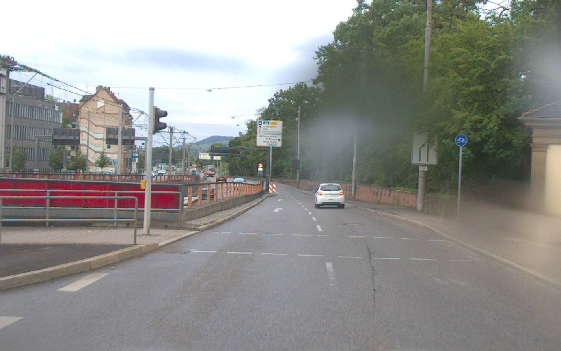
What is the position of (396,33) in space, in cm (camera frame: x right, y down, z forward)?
(1071, -1247, 5973)

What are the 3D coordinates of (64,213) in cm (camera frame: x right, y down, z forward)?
(-611, 101, 1878)

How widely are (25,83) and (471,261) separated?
33.1 meters

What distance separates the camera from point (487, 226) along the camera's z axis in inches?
919

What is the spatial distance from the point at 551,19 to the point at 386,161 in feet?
53.5

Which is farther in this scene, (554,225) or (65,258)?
(554,225)

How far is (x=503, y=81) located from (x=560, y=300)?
2284 cm

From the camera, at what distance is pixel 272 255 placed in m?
12.7

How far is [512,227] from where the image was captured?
23.1 metres

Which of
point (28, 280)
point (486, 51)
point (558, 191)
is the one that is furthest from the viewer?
point (486, 51)

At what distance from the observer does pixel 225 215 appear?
28010 millimetres

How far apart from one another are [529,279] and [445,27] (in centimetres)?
3032

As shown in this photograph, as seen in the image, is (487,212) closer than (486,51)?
Yes

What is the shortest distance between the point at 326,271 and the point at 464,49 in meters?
22.5

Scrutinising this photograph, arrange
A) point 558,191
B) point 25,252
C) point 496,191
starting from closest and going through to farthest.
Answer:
point 25,252
point 558,191
point 496,191

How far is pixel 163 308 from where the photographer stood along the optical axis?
7.13 metres

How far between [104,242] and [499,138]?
19601 millimetres

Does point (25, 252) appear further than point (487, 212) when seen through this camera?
No

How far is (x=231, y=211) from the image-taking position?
99.1ft

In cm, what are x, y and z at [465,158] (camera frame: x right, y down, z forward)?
(777, -67, 2731)

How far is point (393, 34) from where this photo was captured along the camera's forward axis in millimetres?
53798

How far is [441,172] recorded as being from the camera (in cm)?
3620

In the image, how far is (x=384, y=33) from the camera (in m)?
60.3
